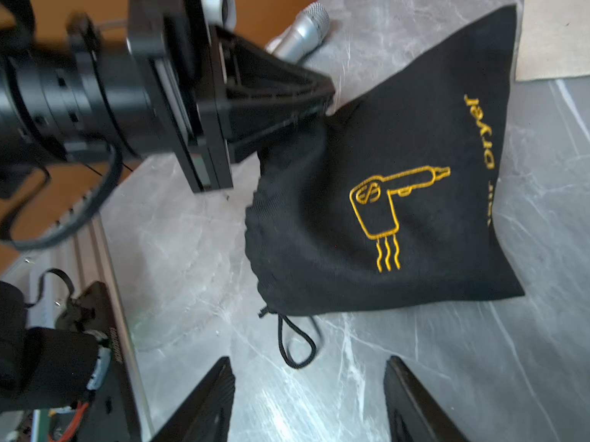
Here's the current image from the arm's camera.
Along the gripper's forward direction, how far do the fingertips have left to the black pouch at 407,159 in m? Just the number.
0.111
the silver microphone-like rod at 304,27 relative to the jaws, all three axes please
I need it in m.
0.010 left, 0.159 up and 0.388 forward
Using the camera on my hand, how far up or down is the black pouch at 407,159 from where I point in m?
0.047 up
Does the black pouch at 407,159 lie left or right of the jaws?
right
